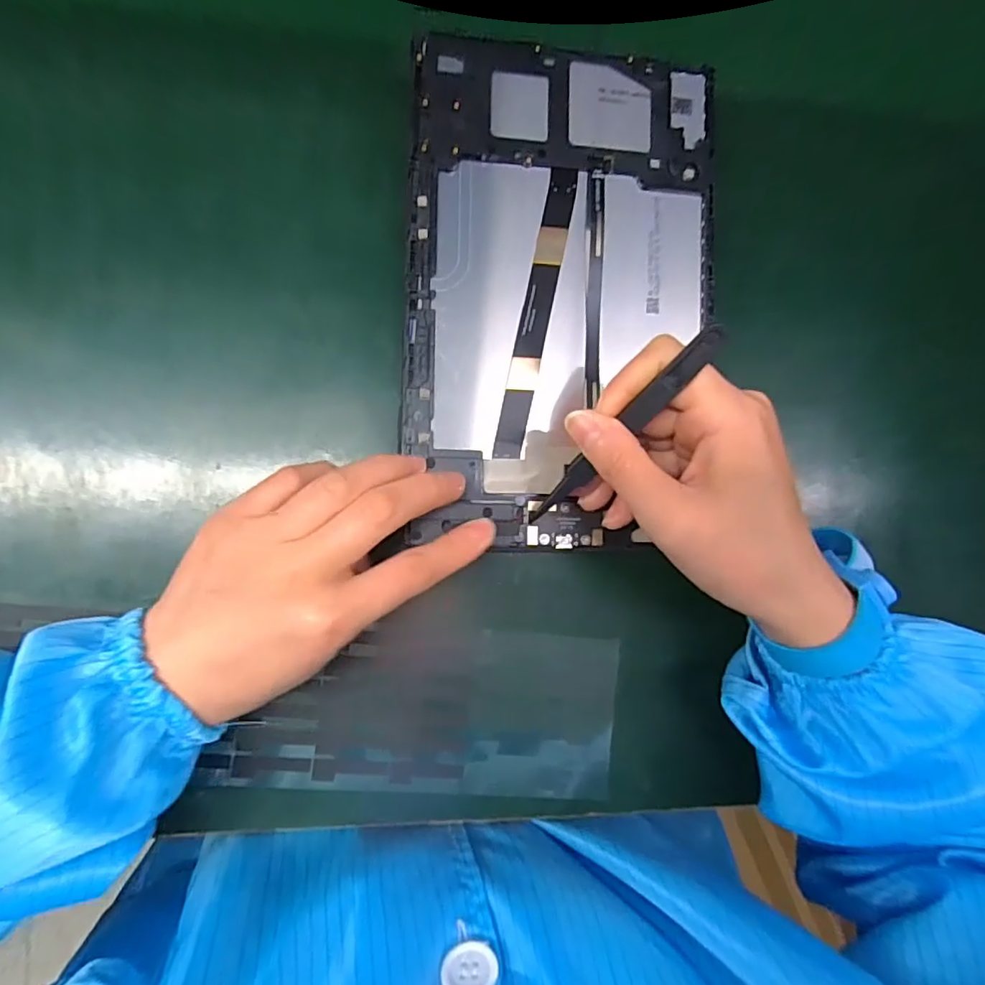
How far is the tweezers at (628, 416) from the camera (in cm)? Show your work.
Opposite edges: (528, 523), (722, 331)
Real size across the line of sight ≈ 11.3 cm
Size in the image = √((722 - 528)² + (523 - 331)²) = 273 px
Focal length ≈ 570 px
Distance from the camera = focal length · real size / size in the image = 570 · 11.3 / 273 = 23.6 cm
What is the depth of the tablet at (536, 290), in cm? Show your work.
Opposite edges: (563, 49), (543, 551)
Real size across the line of sight ≈ 24.2 cm
Size in the image = √((563 - 543)² + (551 - 49)²) = 502 px
Distance from the camera = focal length · real size / size in the image = 570 · 24.2 / 502 = 27.5 cm
